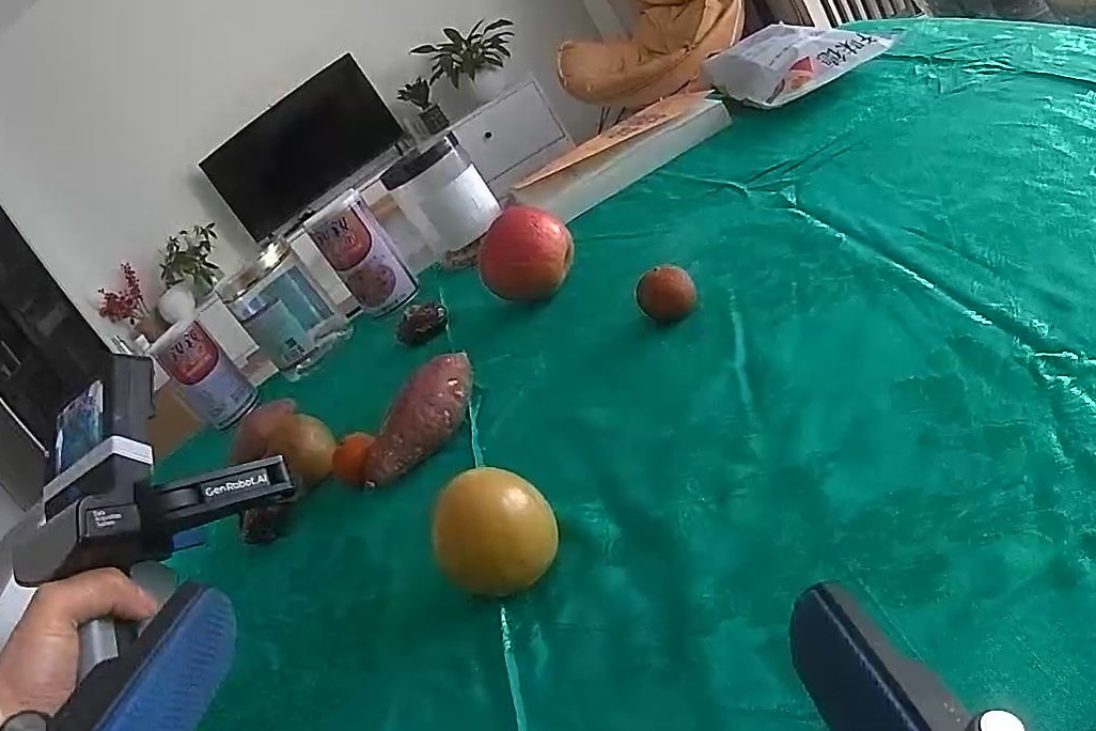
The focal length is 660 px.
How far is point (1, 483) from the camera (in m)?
3.60
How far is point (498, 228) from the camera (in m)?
0.45
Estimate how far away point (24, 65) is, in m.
2.30
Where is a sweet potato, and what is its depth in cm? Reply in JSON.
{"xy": [431, 407], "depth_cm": 37.6}
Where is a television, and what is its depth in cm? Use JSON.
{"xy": [335, 123], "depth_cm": 276.4}
